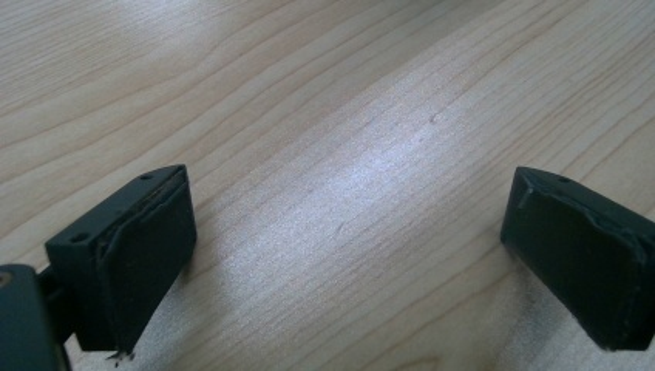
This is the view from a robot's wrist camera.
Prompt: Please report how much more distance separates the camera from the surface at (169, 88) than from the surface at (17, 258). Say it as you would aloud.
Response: One inch.

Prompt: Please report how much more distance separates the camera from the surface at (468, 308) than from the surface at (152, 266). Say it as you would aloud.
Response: One inch.

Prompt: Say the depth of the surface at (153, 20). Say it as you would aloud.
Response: Five inches.

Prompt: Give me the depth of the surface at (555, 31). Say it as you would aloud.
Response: Five inches.

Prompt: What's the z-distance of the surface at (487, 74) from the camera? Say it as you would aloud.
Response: Five inches.

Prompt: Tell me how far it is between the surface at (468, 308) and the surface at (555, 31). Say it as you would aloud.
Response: Five inches.

